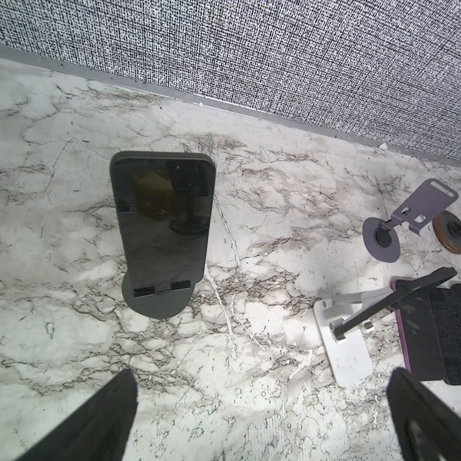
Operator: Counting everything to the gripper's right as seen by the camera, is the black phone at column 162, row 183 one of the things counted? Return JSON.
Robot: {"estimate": "no"}
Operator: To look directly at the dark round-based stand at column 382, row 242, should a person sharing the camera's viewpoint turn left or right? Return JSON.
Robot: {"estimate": "right"}
